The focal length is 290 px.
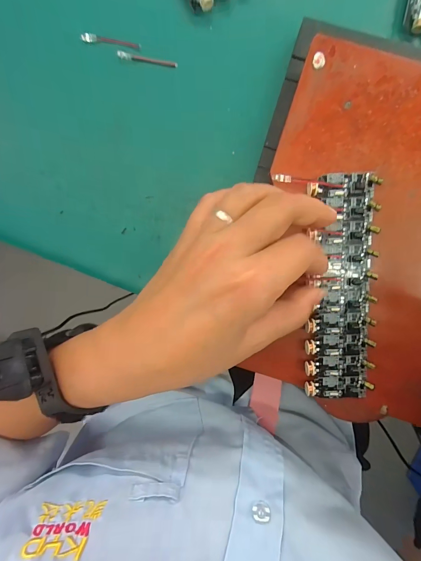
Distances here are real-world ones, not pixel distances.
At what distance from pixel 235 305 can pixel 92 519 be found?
0.15 m

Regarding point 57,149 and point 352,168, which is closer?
point 352,168

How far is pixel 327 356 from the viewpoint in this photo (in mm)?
213

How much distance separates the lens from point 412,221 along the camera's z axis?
199mm

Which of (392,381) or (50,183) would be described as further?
(50,183)

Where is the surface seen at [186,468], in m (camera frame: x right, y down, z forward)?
(-0.016, 0.125, 0.195)

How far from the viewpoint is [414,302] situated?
208mm

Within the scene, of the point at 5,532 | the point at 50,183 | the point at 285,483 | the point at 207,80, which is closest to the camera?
the point at 5,532

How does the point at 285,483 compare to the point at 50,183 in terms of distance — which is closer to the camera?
the point at 285,483

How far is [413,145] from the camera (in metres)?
0.19

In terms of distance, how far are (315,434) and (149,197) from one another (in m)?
0.31

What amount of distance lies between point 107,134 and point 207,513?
11.29 inches

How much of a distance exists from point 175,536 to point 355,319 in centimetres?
17.4

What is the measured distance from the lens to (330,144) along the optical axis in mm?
197

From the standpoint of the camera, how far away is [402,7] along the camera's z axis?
0.21m

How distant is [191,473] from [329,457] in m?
0.22

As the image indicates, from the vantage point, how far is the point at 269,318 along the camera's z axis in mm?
167

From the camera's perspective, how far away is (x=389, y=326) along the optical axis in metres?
0.21

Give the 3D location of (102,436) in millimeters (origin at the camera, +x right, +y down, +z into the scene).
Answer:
(-110, 159, 300)

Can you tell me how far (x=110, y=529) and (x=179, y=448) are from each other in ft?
0.21

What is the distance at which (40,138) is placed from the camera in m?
0.26

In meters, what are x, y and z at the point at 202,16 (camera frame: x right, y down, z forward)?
(-0.006, -0.205, 0.228)

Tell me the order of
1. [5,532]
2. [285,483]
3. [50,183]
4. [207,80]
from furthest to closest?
[50,183] > [207,80] > [285,483] > [5,532]
